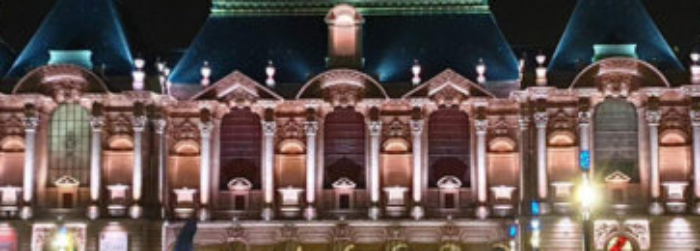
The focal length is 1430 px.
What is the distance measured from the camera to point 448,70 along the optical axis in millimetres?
78152

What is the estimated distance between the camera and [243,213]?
7898 cm

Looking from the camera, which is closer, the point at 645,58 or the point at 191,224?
the point at 191,224

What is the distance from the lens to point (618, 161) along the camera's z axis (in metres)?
78.5

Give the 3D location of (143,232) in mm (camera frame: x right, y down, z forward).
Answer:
(-11226, 5823, 77528)

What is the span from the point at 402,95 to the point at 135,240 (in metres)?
16.7

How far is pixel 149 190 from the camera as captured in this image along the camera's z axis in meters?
78.3

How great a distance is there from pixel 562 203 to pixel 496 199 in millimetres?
3670

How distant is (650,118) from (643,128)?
848mm

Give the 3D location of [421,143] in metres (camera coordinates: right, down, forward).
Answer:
(3.94, 1.01, 79.37)

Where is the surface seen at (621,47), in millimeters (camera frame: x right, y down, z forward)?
(14616, -4198, 77684)

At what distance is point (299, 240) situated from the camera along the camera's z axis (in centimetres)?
7895

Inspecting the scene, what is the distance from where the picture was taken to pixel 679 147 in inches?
3088

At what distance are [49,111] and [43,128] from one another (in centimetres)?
101

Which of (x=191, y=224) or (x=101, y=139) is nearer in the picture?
(x=191, y=224)

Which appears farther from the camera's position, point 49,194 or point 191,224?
point 49,194

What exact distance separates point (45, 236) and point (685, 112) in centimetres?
3535

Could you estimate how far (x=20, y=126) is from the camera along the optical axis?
78777mm

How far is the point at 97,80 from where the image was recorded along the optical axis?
77.7m

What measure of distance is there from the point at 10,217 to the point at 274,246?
1452cm

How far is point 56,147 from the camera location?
259 feet
